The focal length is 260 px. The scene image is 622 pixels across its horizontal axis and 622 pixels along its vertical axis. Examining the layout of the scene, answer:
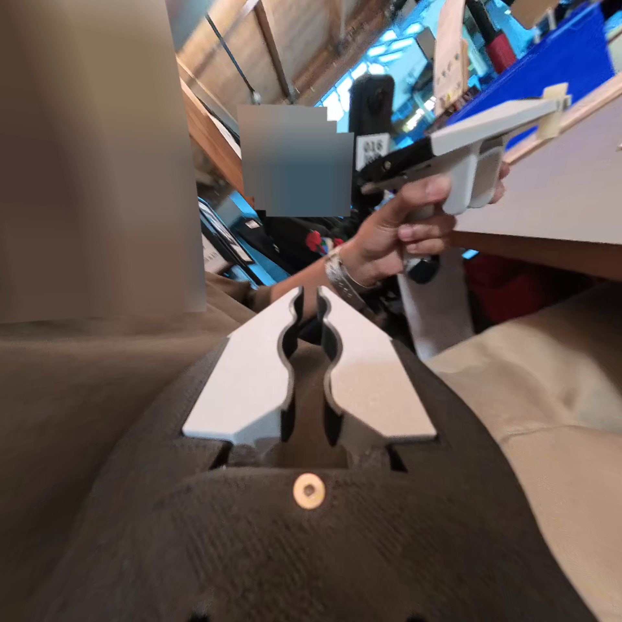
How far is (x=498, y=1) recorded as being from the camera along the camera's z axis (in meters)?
3.007

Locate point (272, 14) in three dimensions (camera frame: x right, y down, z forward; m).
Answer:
(-0.532, -4.147, 3.645)

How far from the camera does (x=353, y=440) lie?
0.071 meters

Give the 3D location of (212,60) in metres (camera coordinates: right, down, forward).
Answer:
(-1.350, -3.426, 3.572)

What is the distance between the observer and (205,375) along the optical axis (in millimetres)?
79

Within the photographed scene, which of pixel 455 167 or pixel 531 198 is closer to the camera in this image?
pixel 455 167

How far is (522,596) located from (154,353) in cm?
21.0

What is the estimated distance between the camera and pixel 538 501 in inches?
5.46

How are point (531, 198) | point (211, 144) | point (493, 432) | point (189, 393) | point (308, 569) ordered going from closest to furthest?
1. point (308, 569)
2. point (189, 393)
3. point (493, 432)
4. point (531, 198)
5. point (211, 144)

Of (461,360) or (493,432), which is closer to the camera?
(493,432)

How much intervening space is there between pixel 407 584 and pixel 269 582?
2.1cm

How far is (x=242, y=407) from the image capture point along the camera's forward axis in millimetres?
70

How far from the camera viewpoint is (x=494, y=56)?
2.881ft

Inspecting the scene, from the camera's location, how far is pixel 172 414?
6.8cm

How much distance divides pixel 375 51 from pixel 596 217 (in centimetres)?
656.1

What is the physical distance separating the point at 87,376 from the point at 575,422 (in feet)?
1.022

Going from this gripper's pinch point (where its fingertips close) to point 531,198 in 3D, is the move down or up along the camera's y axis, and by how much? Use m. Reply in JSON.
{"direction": "up", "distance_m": 0.103}

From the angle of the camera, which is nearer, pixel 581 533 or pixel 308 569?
pixel 308 569

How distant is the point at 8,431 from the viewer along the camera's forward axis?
4.74 inches

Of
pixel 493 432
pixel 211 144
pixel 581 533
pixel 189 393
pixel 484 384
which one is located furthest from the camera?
pixel 211 144

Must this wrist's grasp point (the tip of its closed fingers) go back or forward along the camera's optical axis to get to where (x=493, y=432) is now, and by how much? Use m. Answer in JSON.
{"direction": "forward", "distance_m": 0.028}

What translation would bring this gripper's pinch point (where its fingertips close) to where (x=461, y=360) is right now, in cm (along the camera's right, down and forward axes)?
(16.7, 6.9, 13.6)

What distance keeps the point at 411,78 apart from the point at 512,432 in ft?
19.884

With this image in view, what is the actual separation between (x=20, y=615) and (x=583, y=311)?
40.4 centimetres

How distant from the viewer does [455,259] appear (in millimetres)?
909

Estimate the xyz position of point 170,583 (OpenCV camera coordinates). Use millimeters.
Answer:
(-21, 41, 39)

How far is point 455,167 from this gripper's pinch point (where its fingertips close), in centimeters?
14.3
